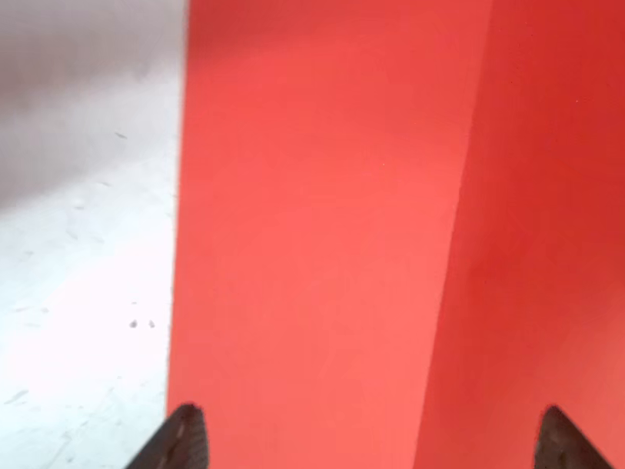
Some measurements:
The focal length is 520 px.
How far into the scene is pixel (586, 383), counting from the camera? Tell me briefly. I'd say 18.7 centimetres.
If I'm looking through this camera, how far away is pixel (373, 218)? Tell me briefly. 18.9 centimetres.
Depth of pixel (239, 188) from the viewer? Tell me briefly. Depth: 16.0 centimetres.
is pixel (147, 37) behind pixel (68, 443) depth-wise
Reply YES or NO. NO
